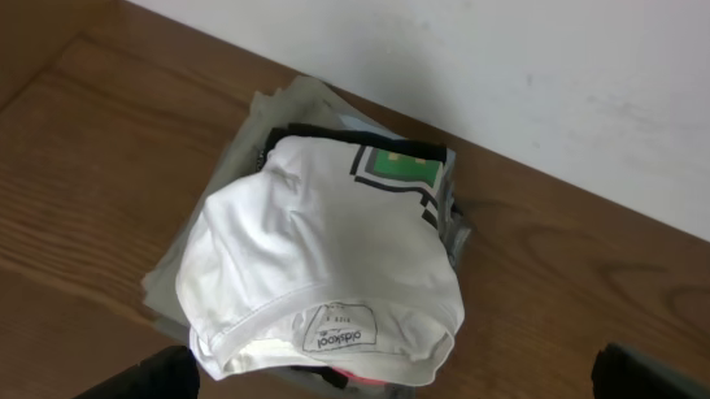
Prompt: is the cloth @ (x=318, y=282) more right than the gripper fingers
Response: no

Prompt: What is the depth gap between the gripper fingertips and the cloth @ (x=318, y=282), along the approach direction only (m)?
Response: 0.204 meters

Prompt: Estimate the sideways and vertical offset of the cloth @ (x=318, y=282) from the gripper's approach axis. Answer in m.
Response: left: 0.062 meters and down: 0.120 meters

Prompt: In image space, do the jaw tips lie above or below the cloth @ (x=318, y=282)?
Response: below

